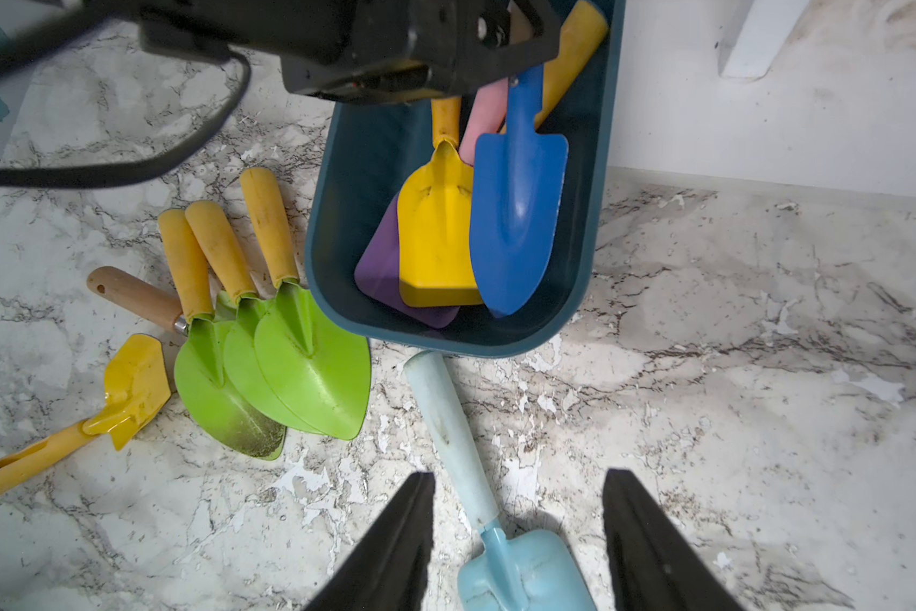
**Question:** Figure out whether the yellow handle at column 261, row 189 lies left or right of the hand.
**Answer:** left

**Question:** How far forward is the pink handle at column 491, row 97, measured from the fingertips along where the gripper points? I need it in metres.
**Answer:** 0.197

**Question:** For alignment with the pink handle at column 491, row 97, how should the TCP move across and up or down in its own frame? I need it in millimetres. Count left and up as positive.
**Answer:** 13, 87

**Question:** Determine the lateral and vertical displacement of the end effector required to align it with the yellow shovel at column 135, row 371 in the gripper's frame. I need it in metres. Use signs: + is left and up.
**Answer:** 0.294, -0.092

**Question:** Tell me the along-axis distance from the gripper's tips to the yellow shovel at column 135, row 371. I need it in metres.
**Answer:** 0.162

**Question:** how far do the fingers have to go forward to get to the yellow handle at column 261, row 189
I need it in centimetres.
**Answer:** 21.7

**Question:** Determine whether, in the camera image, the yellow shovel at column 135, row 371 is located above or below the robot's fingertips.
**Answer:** above

